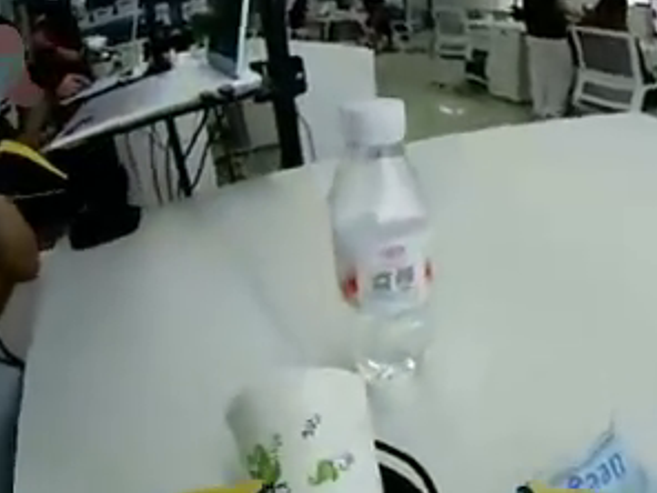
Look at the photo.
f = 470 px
Does the bottle stretch wider than 5 inches?
=> No.
Of the bottle and the paper cup, which one is farther from the camera? Answer in a sentence.
=> The bottle is farther.
How far apart are the paper cup @ (302, 425) and the bottle @ (376, 198) in real space, point to point? Tell me briefly.
=> About 4.7 inches.
